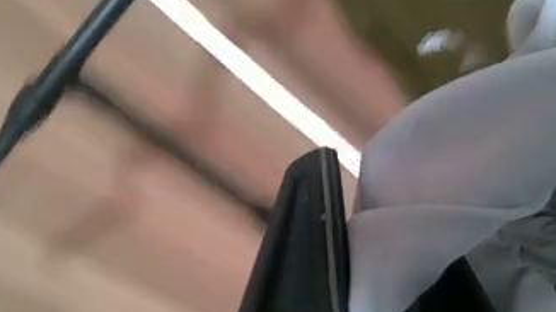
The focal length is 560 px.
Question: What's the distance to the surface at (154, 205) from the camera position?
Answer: approx. 87.0 cm

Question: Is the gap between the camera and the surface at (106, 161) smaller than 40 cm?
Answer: no

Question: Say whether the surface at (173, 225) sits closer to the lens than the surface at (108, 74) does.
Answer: no

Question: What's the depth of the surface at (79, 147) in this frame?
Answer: approx. 78.7 cm

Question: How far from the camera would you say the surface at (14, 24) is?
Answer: approx. 70.4 cm

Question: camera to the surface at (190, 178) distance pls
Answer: approx. 87.8 cm

